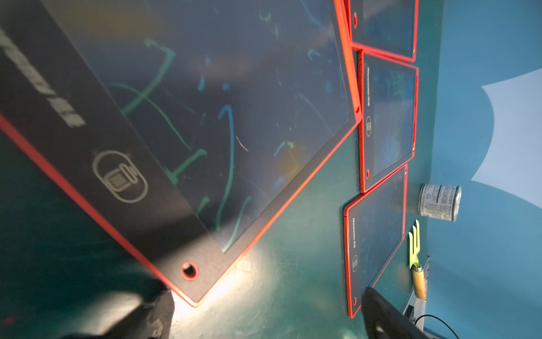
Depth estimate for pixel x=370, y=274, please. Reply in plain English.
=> Roughly 27 cm from the viewpoint.
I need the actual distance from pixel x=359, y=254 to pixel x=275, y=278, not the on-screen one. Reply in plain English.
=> Just about 14 cm.
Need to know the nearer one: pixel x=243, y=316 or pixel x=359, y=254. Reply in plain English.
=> Pixel x=243, y=316 is nearer the lens.
